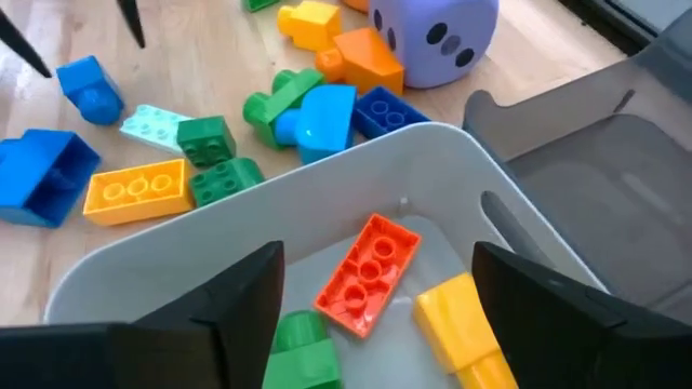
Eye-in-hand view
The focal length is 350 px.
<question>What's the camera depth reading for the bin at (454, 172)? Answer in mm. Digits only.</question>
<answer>183</answer>
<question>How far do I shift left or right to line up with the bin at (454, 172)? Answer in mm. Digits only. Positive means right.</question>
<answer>+45</answer>
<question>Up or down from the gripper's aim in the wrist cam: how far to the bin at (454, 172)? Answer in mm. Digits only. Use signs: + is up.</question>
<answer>+3</answer>
